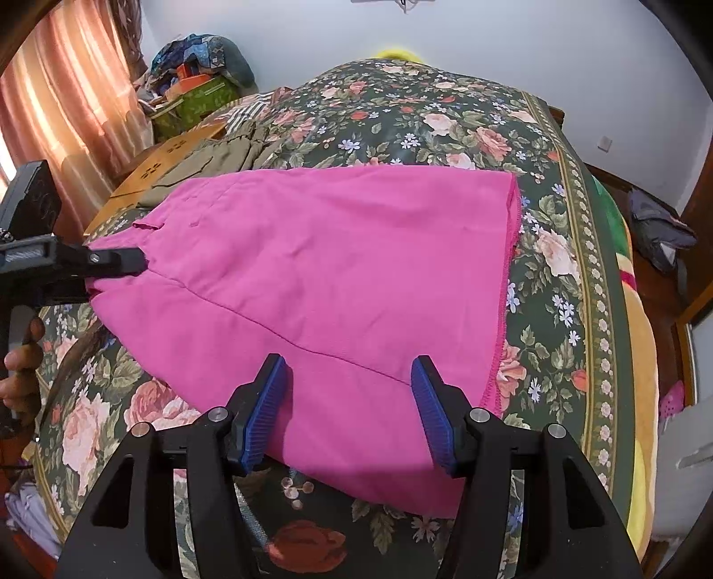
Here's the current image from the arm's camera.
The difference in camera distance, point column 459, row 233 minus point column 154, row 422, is 8.5 cm.
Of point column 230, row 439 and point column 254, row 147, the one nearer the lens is point column 230, row 439.
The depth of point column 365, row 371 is 11.8 cm.
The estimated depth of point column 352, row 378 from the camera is 11.6 cm.
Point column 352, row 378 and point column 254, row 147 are 38.8 cm apart.
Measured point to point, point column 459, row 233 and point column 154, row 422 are 21.2 cm apart.
